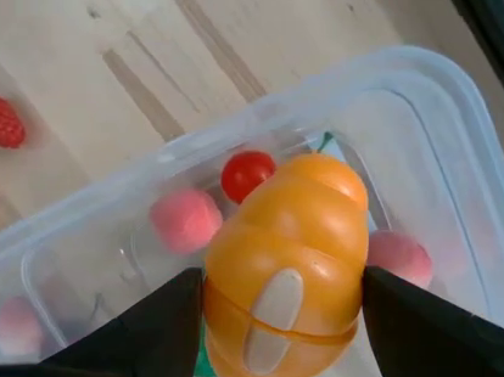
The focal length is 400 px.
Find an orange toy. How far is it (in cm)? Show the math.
Position in the image: (286, 253)
Edge pixels: (207, 271), (359, 280)
Size in pixels = √((359 - 207)² + (280 - 271)²) = 152 px
Physical size ≈ 3.7 cm
Distance = focal length · physical size / size in pixels = 400 · 3.7 / 152 = 9.7 cm
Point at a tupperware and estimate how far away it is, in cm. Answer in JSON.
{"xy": [80, 259], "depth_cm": 21.7}
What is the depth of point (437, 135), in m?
0.182
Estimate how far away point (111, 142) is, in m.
0.198
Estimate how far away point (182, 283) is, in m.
0.093
